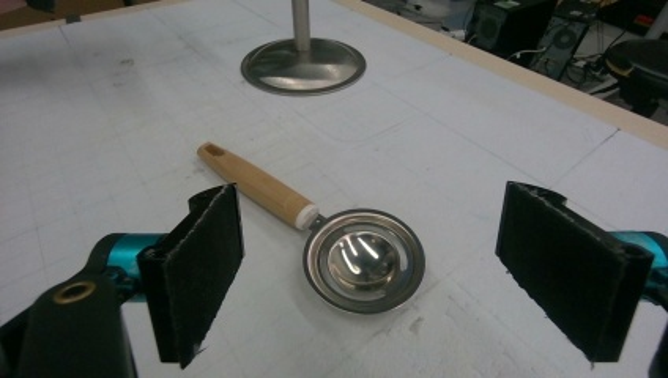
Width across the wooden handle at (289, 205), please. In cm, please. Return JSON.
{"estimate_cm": 2.0}

